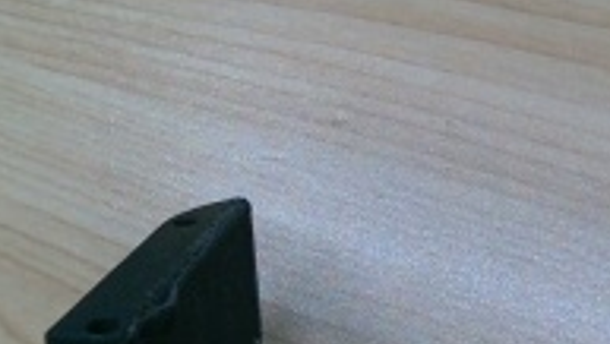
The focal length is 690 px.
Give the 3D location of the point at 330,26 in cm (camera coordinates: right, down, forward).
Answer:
(0.5, -2.8, 13.6)

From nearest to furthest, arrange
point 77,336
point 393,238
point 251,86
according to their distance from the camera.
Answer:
point 77,336
point 393,238
point 251,86

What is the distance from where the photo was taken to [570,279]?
0.330 ft

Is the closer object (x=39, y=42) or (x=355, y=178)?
(x=355, y=178)

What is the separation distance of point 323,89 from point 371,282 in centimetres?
3.9

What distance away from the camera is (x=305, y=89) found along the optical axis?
12.9cm

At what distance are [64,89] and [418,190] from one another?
0.068 meters

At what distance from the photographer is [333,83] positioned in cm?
12.9

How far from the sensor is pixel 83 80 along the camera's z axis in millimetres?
138

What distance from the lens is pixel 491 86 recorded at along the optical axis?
0.122 m

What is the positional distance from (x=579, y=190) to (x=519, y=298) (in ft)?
0.073

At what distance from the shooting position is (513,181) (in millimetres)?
111

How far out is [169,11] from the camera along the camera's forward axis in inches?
5.68

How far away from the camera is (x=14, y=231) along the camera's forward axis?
0.122 metres

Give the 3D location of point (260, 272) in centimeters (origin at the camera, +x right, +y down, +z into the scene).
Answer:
(-0.6, 1.6, 11.1)

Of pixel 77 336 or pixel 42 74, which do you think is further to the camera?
pixel 42 74

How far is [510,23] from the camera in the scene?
0.426 ft

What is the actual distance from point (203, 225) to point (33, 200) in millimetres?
51

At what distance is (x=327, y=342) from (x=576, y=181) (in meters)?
0.049

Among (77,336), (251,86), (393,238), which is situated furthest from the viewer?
(251,86)

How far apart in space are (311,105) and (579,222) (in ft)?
0.169

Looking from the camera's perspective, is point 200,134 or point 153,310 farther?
point 200,134

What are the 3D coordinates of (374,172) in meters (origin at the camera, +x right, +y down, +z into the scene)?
(0.012, 0.000, 0.117)
